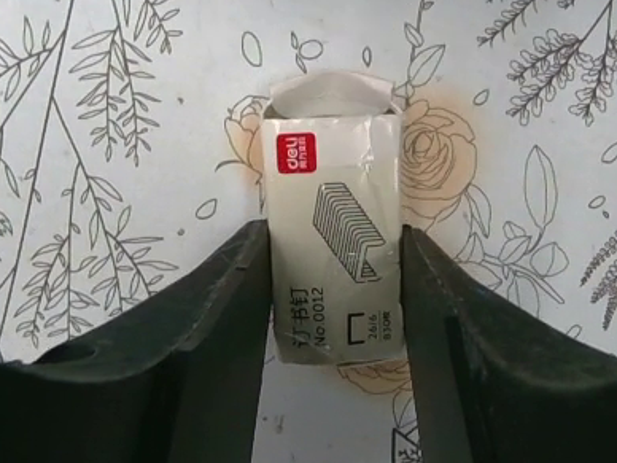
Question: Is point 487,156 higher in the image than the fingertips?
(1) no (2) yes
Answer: 2

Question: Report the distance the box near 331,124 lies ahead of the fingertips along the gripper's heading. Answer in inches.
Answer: 0.3 inches

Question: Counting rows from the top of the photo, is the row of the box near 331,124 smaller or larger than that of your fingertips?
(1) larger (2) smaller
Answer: 2

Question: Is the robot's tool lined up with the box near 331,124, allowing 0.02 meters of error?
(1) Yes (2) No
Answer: 2

